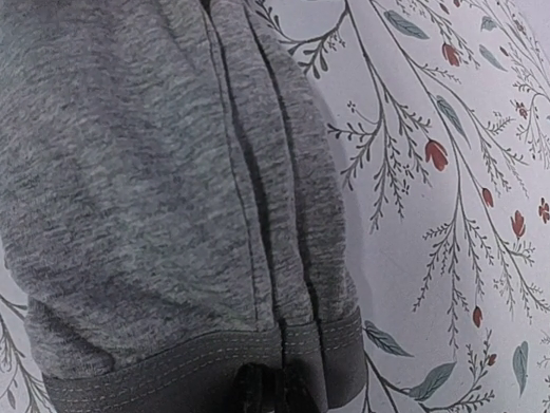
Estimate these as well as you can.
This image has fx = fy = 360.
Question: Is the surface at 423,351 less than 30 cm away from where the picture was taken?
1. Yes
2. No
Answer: 1

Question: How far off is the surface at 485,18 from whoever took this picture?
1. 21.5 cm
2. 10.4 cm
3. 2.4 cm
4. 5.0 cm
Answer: 1

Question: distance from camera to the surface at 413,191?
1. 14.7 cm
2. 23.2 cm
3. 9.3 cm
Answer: 1

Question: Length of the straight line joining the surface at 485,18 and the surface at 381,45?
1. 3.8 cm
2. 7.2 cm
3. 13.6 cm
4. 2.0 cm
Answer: 3

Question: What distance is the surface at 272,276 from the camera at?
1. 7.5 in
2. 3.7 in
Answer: 2

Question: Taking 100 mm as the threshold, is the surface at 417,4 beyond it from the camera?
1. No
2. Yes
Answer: 2

